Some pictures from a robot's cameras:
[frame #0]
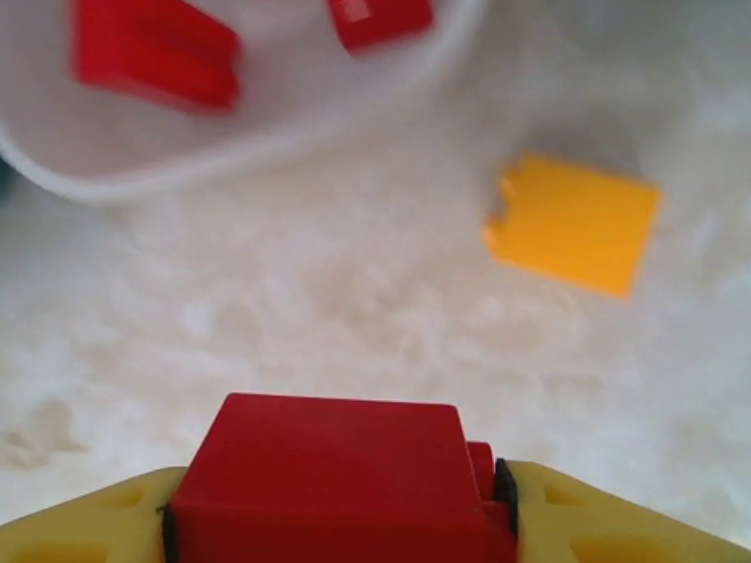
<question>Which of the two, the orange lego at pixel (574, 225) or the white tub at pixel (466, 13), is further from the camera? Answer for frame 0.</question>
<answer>the orange lego</answer>
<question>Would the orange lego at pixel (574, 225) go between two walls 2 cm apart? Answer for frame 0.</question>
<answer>no</answer>
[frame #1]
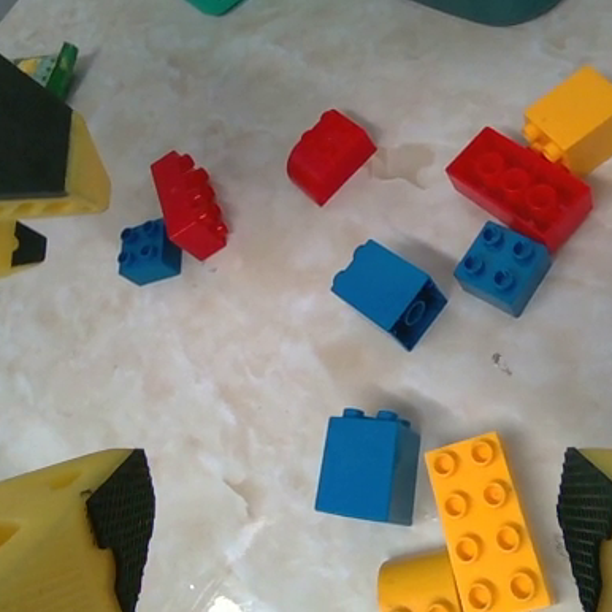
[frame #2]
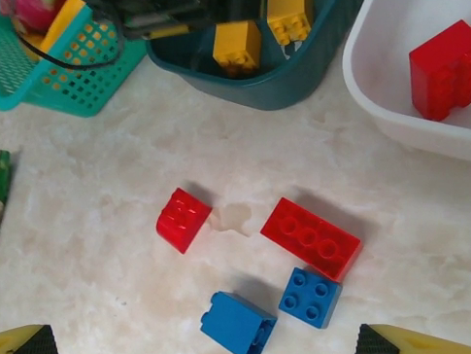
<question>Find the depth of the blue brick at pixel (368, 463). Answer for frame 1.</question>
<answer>25.2 cm</answer>
